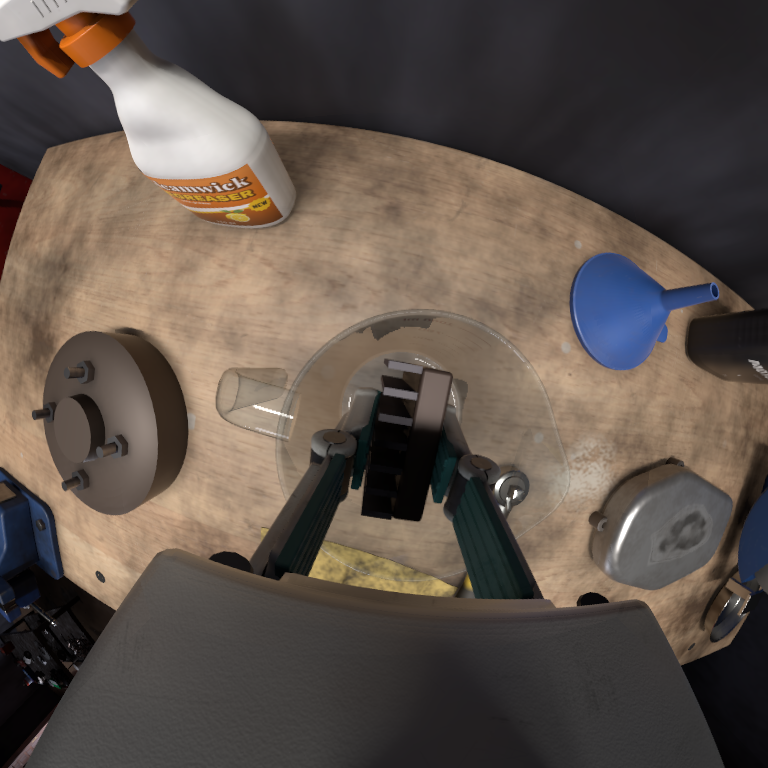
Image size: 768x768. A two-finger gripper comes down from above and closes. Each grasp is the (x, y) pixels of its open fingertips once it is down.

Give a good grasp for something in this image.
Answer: [[668, 272], [683, 326]]

